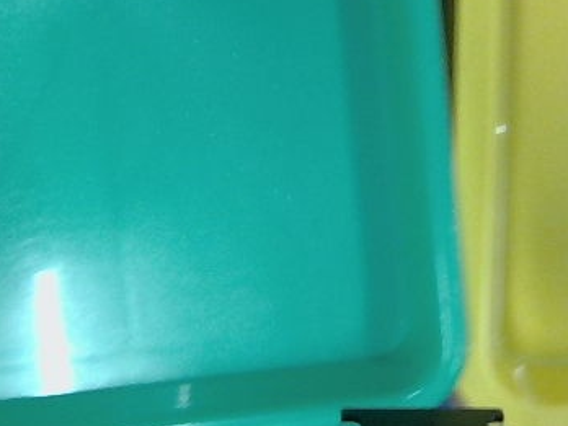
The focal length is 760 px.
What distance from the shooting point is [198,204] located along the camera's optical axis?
0.296 meters

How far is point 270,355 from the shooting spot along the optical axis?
293 millimetres

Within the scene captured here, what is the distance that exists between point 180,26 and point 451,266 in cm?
13.5

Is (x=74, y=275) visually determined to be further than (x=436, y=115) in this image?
Yes

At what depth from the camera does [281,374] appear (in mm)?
288

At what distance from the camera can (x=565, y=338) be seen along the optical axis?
290mm

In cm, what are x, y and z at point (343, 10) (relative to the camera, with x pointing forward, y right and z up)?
(28.9, 2.3, 7.6)

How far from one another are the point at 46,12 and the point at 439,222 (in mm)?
166

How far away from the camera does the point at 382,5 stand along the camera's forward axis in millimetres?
287

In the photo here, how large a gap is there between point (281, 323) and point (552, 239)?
0.111 metres

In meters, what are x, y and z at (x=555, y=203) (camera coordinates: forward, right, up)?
(0.289, 0.106, 0.004)

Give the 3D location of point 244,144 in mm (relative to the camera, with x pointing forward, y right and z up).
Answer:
(294, -15, 26)

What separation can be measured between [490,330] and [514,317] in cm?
2.7

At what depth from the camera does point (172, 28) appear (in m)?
0.294

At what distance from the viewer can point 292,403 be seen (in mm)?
272

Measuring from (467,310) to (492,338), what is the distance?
1.4 cm

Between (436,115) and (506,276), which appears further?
(506,276)

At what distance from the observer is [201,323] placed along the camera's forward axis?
29.6cm

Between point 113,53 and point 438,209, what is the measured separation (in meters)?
0.135

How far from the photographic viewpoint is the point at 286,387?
0.280 meters

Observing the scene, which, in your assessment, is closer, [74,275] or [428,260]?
[428,260]
